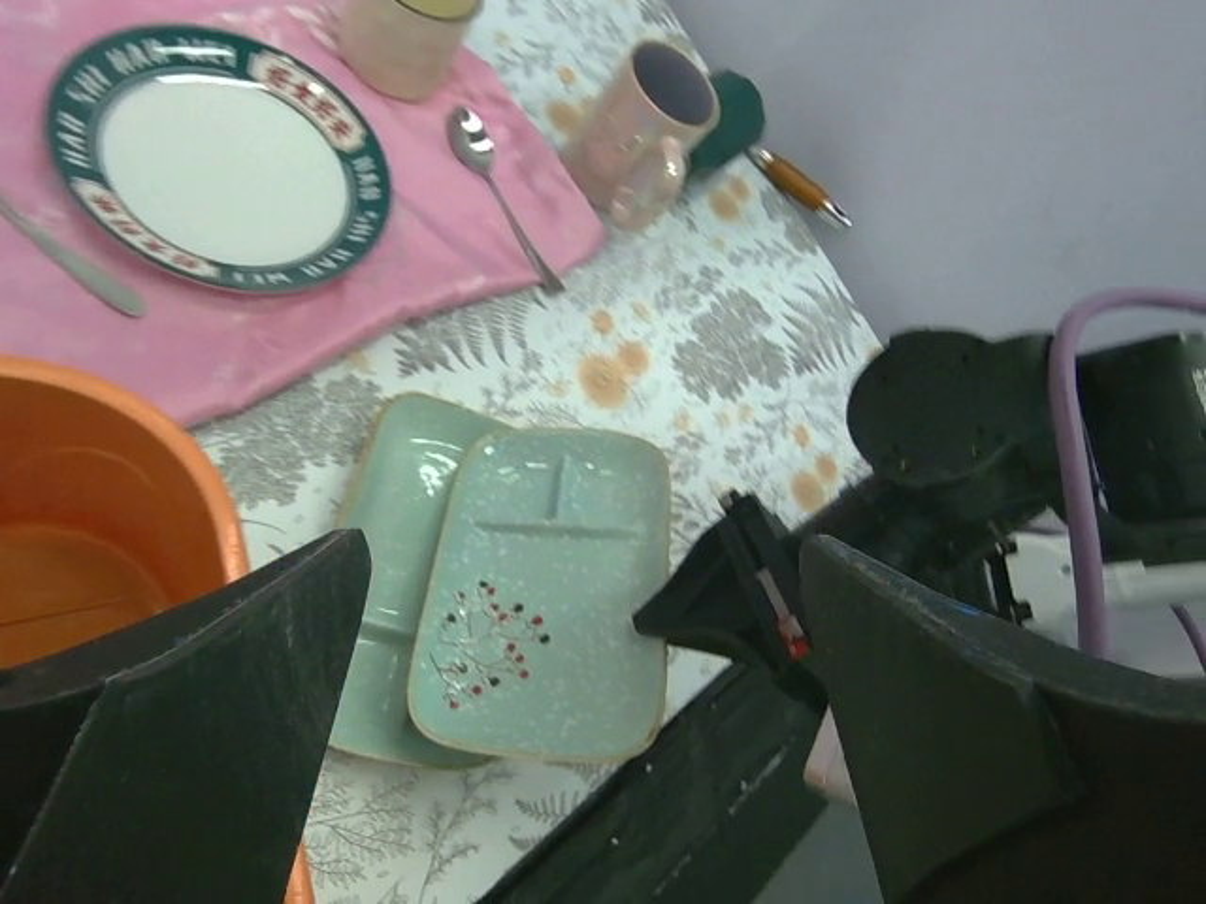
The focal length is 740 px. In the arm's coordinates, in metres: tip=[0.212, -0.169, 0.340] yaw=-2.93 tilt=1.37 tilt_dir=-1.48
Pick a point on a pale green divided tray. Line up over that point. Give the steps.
Pale green divided tray: pixel (534, 667)
Where the gripper would land: (288, 714)
Gap right in the image ≈ 0.108 m
Gap up in the image ≈ 0.024 m
Image right, in the arm's axes = (cos(yaw), sin(yaw)) = (cos(-2.93), sin(-2.93)) = (-0.978, -0.210)
Image up, in the arm's axes = (-sin(yaw), cos(yaw)) = (0.210, -0.978)
Move = gap right × image right + gap up × image up = 0.108 × (-0.978, -0.210) + 0.024 × (0.210, -0.978) = (-0.101, -0.046) m
New position = tip + move = (0.212, -0.169) + (-0.101, -0.046) = (0.111, -0.215) m
Length of the move = √((-0.101)² + (-0.046)²) = 0.111 m
Already lined up (within 0.02 m)? 0.111 ≥ 0.02, so no
